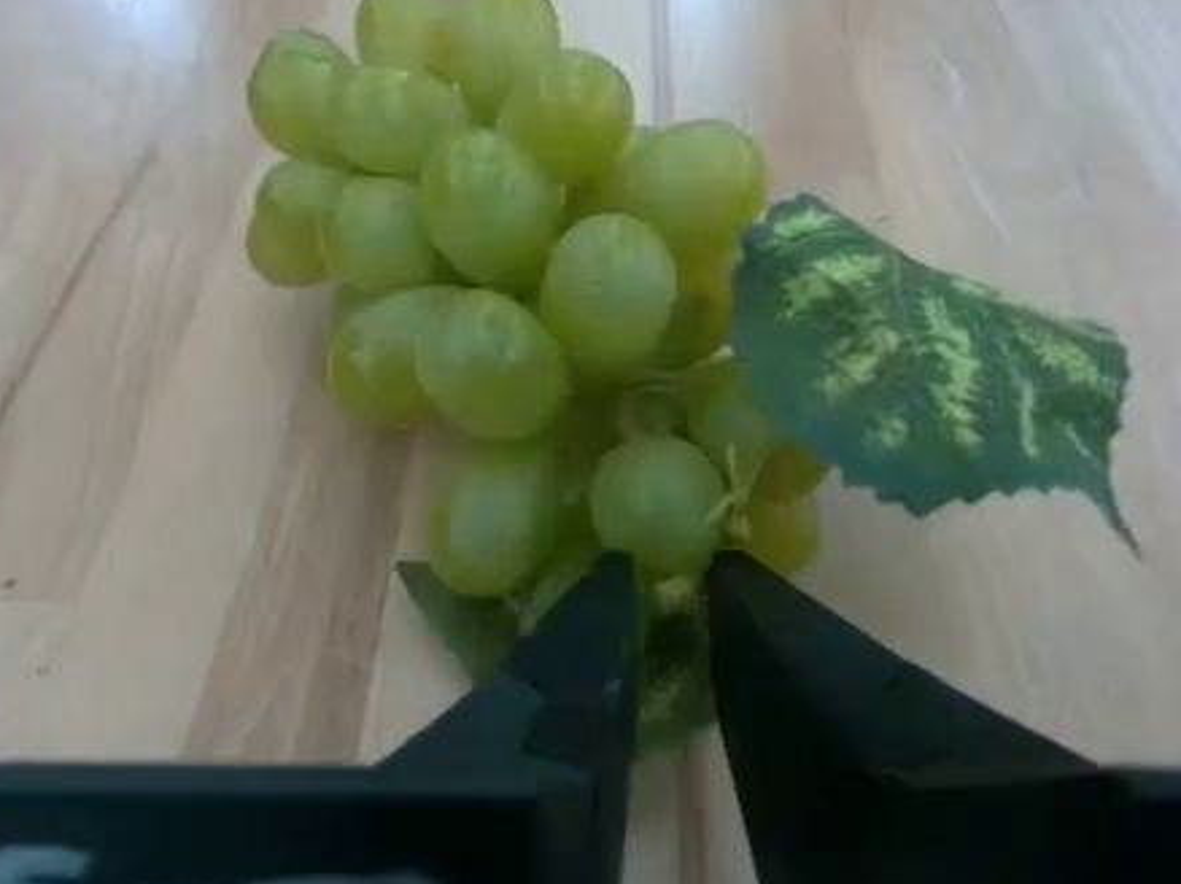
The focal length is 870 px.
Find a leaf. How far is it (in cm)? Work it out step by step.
Pixel: (931, 362)
Edge pixels: (737, 298), (1109, 465)
Size in pixels = sqrt((1109 - 737)^2 + (465 - 298)^2) = 408 px
Physical size ≈ 3.9 cm
Distance from the camera = focal length * physical size / size in pixels = 870 * 3.9 / 408 = 8.3 cm
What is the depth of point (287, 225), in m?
0.132
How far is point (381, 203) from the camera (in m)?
0.120
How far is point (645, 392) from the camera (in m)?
0.113
